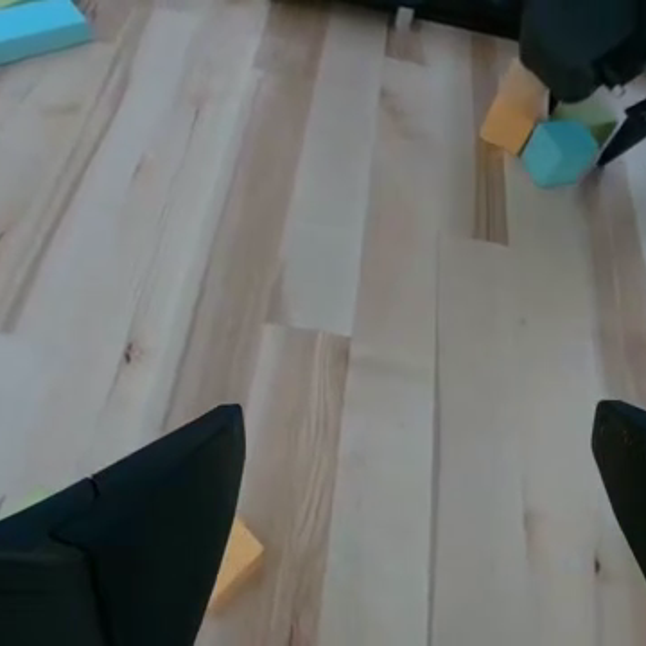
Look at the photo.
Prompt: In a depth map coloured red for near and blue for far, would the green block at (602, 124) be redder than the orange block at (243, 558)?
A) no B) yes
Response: A)

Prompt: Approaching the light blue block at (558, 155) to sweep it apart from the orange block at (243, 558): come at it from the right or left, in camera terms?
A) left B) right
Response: A)

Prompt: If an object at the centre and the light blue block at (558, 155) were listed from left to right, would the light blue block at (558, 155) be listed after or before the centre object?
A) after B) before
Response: A)

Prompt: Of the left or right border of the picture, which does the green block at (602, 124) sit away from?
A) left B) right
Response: A)

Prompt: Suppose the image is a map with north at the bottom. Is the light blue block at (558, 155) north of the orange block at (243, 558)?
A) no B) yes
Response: A)

